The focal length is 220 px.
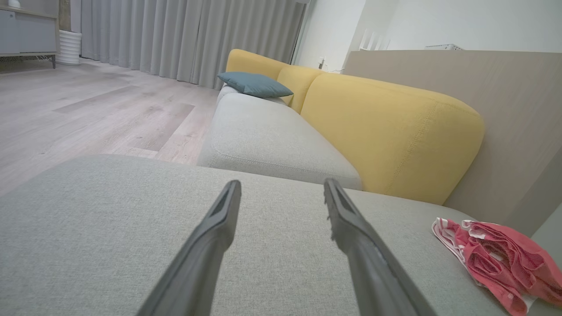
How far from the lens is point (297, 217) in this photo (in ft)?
1.169

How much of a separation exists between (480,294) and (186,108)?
2.325m

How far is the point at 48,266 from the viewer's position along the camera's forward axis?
0.632ft

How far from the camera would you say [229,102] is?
1164 mm

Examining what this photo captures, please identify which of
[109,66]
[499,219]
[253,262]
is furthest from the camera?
[109,66]

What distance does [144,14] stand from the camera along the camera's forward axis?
9.514 feet

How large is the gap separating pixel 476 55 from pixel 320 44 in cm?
188.8

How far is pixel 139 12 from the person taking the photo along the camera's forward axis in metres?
2.888

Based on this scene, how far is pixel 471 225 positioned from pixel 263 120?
77.7 centimetres

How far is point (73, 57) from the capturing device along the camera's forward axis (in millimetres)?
2384

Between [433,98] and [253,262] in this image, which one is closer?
[253,262]

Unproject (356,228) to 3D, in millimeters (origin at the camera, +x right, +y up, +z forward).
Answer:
(26, -21, 74)

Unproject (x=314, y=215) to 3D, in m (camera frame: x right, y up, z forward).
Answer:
(0.059, -0.084, 0.377)

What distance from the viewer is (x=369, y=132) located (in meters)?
0.850

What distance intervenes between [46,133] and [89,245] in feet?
4.286

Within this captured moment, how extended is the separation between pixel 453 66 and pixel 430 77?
0.359 ft

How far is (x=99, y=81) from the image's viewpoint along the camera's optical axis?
2114 millimetres

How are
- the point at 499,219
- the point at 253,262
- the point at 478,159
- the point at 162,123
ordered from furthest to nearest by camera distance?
the point at 162,123, the point at 478,159, the point at 499,219, the point at 253,262

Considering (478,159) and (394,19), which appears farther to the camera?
(394,19)

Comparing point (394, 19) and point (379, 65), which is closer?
point (379, 65)

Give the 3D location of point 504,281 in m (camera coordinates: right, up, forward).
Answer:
(0.348, -0.178, 0.313)

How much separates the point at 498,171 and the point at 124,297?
0.988 m

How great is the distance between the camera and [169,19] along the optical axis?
2.985m
